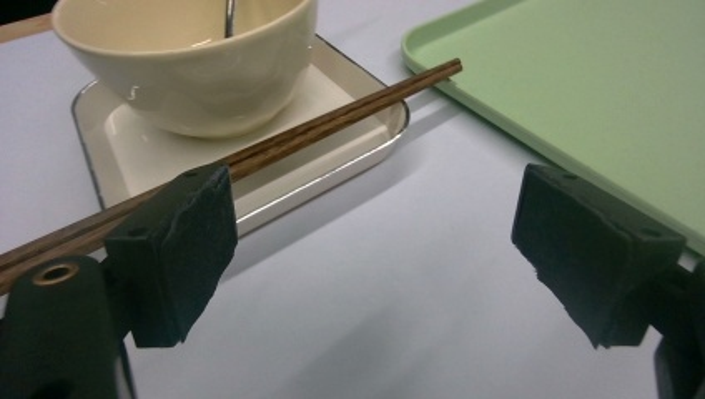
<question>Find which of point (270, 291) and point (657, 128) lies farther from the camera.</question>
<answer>point (657, 128)</answer>
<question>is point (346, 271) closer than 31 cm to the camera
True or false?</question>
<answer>true</answer>
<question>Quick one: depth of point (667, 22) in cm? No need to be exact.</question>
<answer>about 28 cm</answer>
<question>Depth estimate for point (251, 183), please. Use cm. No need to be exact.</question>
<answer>about 18 cm</answer>
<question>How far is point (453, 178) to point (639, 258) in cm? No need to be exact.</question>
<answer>about 12 cm</answer>
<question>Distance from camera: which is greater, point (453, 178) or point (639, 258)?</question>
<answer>point (453, 178)</answer>
